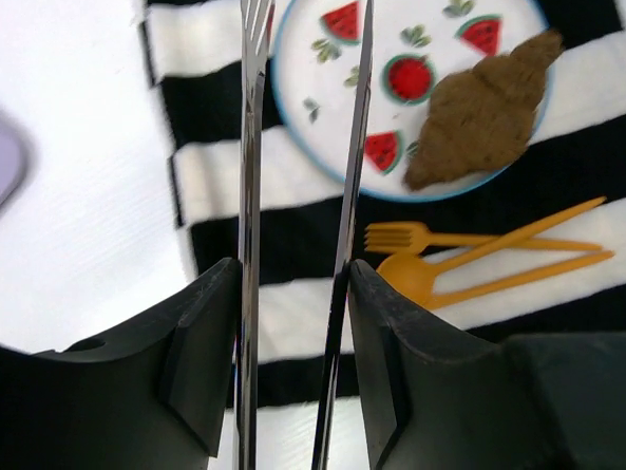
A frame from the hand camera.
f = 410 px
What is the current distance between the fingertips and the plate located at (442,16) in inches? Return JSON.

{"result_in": 10.5}

